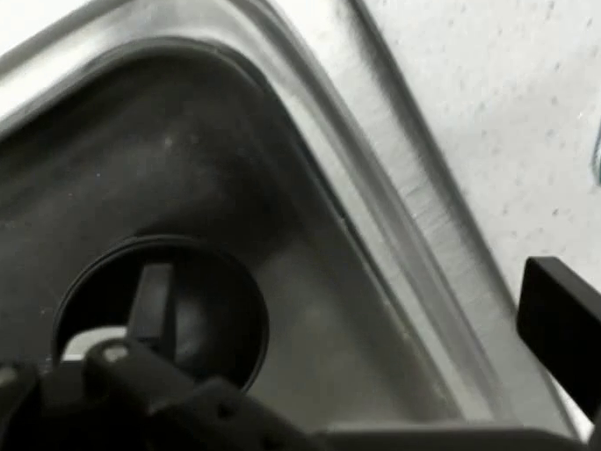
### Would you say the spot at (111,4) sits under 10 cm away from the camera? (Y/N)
N

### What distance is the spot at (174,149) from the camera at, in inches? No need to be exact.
11

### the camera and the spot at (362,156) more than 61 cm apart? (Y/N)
N

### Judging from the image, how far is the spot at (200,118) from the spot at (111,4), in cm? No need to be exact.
6

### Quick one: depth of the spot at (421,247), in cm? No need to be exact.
31

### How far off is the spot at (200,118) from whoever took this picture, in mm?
270

